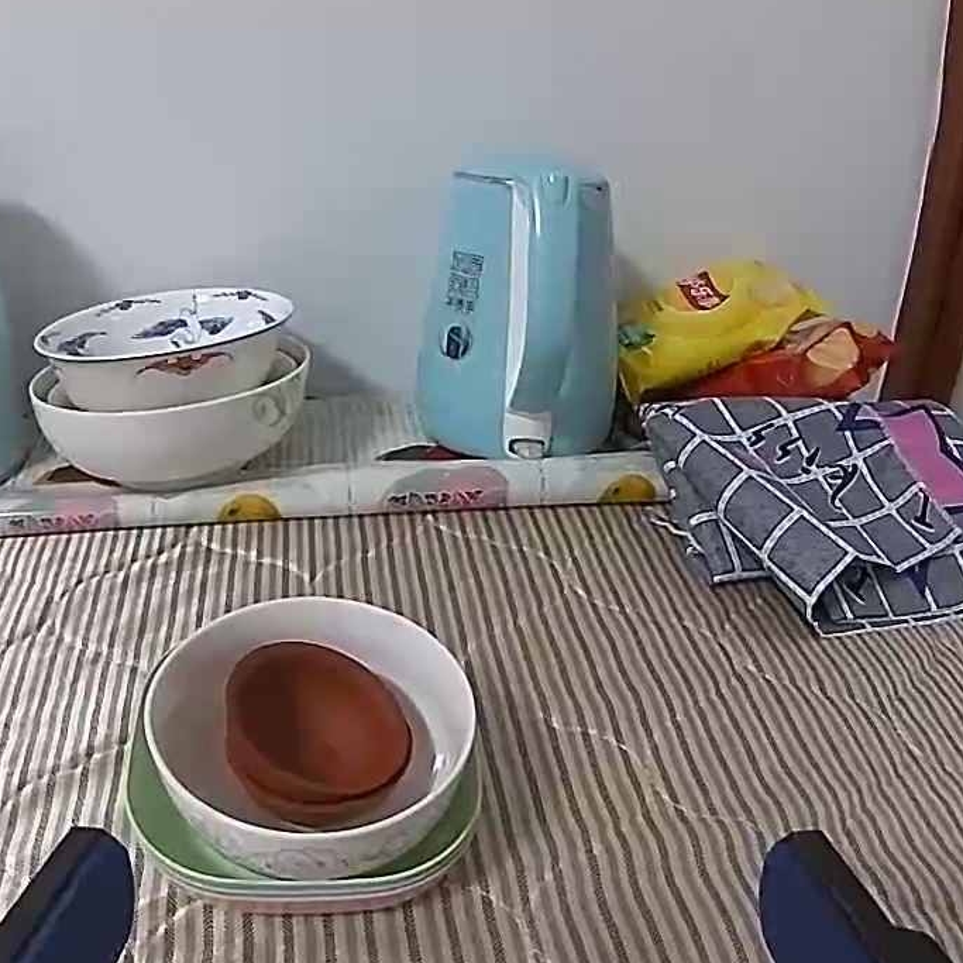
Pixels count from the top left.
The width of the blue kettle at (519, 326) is 13 cm.
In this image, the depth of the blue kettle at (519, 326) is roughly 54 cm.
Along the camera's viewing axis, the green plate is 31 cm out.
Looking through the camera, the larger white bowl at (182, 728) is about 32 cm away.
